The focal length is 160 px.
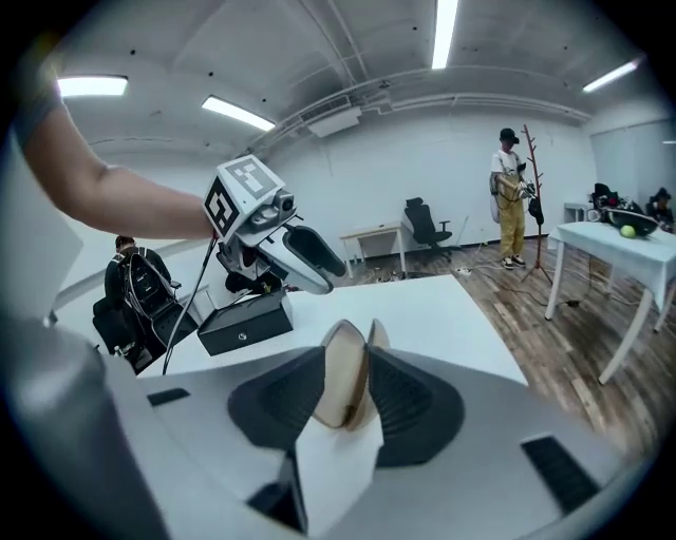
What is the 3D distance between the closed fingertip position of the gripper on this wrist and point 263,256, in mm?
144

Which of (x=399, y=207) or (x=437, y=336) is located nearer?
(x=437, y=336)

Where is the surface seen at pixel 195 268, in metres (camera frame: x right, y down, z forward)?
(-2.641, 0.005, 2.275)

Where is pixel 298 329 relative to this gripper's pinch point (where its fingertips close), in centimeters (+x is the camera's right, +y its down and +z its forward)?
(-11.3, 11.3, 30.1)

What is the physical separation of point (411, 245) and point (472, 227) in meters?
1.352

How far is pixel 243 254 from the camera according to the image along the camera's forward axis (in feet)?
0.589

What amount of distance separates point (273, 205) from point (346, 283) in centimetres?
253.8

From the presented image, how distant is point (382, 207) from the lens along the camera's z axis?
124.68 inches

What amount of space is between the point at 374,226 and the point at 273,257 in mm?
3145

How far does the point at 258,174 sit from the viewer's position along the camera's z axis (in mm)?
164

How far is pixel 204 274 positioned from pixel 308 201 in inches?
107.63

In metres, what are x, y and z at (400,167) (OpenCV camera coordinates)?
(1.148, -2.006, 2.757)

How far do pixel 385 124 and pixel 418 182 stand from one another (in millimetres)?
1387

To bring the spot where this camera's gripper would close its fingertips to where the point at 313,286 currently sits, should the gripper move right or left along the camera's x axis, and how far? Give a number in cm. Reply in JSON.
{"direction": "left", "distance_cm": 3.0}

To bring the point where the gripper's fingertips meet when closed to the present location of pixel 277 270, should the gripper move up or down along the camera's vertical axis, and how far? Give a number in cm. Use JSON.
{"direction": "up", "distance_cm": 5.0}

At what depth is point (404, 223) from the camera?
314.3cm

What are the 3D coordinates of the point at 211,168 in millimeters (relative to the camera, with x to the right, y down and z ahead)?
(-2652, -2027, 2371)

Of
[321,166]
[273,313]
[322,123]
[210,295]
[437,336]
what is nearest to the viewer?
[437,336]

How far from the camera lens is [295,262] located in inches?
7.29

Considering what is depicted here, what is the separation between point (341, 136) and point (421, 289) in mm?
3767

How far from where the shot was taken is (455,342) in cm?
24.2

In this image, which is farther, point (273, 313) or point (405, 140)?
point (405, 140)

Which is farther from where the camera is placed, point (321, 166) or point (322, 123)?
point (321, 166)

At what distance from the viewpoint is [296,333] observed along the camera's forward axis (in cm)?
39.2

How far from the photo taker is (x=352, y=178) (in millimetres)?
3145

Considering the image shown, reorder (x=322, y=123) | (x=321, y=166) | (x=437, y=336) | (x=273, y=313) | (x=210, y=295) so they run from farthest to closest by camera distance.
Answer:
(x=321, y=166), (x=322, y=123), (x=210, y=295), (x=273, y=313), (x=437, y=336)

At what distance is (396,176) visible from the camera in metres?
2.852
